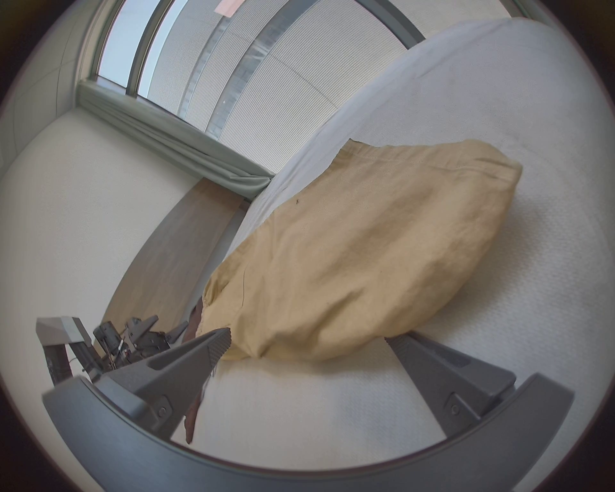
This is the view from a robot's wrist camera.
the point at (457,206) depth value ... 2.4 inches
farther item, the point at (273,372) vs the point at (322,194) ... the point at (322,194)
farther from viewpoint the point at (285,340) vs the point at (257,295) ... the point at (257,295)
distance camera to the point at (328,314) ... 3.8 inches
